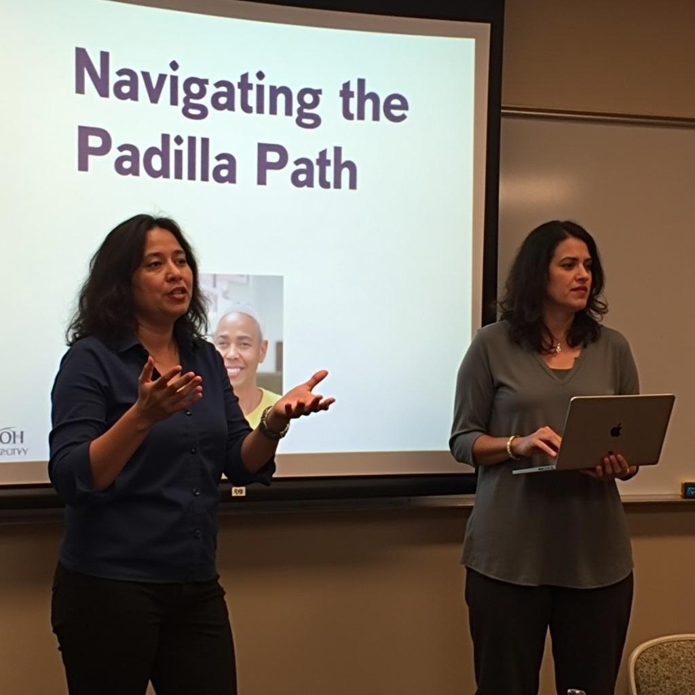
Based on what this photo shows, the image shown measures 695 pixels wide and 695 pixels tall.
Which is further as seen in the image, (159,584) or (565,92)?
(565,92)

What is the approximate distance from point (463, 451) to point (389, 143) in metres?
0.96

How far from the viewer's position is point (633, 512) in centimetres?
285

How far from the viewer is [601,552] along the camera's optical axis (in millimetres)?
2055

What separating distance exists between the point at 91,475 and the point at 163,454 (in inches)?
6.4

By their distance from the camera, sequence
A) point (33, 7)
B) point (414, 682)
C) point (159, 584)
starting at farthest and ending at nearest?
point (414, 682) > point (33, 7) > point (159, 584)

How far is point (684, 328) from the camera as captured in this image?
2.88m

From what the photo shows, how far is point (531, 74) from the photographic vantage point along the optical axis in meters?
2.79

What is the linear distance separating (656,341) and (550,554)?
3.61 ft

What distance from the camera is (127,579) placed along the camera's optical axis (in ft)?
5.30

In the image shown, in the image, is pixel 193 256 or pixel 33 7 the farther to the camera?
pixel 33 7

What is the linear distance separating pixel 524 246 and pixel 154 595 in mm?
1223

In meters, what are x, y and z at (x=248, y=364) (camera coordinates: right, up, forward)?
(-0.28, -0.05, 2.47)

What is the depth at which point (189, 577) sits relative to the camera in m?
1.68

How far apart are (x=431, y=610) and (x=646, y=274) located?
4.16 feet

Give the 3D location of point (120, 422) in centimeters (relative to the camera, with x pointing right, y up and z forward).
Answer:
(-38, -13, 149)

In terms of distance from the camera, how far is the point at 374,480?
2.54m

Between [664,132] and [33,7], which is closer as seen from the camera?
[33,7]

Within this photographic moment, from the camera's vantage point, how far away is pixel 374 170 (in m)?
2.55

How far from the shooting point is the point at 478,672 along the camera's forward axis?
2.12 m

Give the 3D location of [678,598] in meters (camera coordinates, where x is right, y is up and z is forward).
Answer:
(1.08, -0.82, 2.88)

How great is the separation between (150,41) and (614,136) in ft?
4.81

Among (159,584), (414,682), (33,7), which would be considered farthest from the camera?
(414,682)
